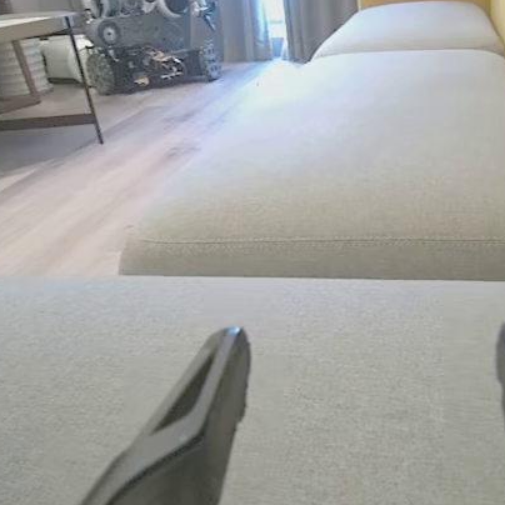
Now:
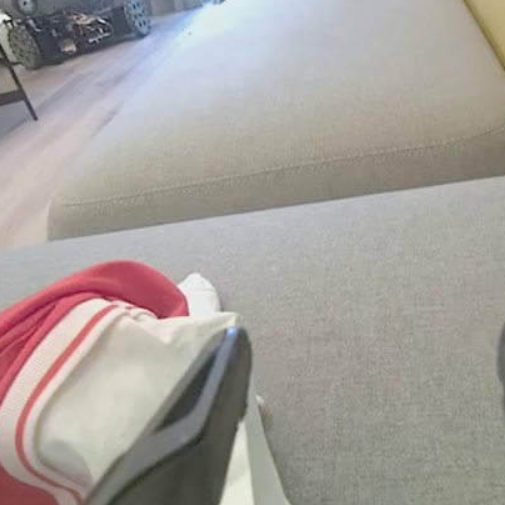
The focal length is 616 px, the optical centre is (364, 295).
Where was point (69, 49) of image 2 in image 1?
[141, 81]
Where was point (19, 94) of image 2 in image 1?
[90, 117]
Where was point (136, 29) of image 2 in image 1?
[207, 72]
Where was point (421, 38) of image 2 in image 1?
[490, 134]
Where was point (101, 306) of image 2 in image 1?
hidden
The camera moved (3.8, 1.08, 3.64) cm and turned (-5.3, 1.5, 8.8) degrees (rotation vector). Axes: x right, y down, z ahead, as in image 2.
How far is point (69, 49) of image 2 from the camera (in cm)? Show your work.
Match in image 1: (141, 81)
Lens distortion: small
Corrected for the turn = (141, 81) rotated by (5.3, -1.5, -8.8) degrees = (78, 53)
Parallax in x = 78 - 69 = 9 px, too small to triangulate
Depth by eye ≈ 307.3 cm
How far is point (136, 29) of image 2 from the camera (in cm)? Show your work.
Match in image 1: (207, 72)
Lens distortion: small
Corrected for the turn = (207, 72) rotated by (5.3, -1.5, -8.8) degrees = (145, 33)
Parallax in x = 145 - 136 = 9 px, too small to triangulate
Depth by eye ≈ 315.3 cm
